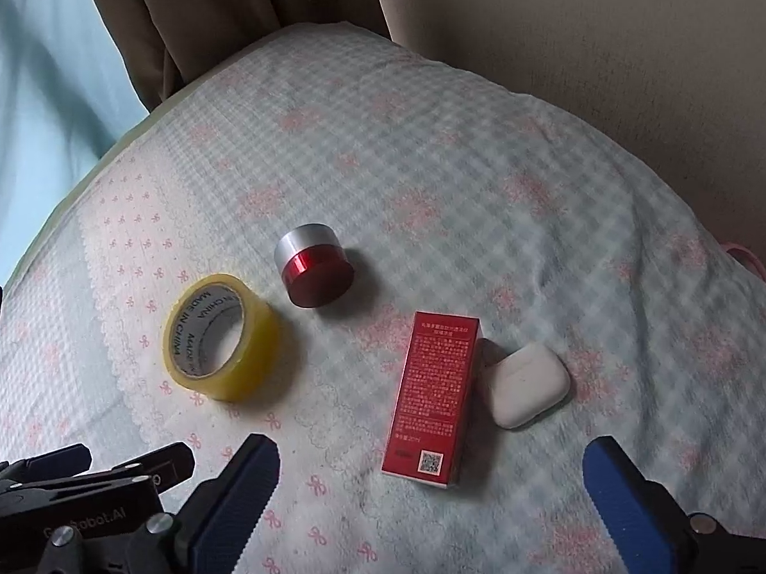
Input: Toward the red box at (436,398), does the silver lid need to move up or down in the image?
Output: down
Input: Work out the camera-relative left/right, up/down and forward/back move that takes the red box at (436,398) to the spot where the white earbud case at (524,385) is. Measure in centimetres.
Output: right by 5.8, then up by 0.5, then forward by 1.5
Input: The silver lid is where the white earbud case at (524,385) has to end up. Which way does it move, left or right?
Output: left
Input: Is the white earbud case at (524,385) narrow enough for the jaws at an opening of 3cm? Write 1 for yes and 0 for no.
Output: 0
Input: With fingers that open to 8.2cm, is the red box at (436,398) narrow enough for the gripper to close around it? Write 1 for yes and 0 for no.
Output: 1
